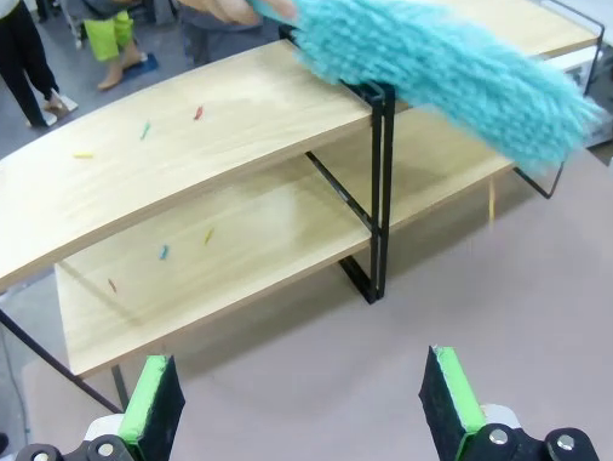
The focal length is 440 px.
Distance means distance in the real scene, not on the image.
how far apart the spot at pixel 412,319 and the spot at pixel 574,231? About 14.2 inches
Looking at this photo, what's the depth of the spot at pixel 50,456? About 3.2 inches
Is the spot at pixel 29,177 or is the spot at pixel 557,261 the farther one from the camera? The spot at pixel 557,261
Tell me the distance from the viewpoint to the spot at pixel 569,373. About 21.2 inches
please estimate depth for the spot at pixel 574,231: About 27.2 inches
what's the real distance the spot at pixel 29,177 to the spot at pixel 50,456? About 16.3 inches
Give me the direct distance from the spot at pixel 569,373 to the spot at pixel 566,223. About 11.3 inches
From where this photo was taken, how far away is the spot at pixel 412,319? About 24.6 inches
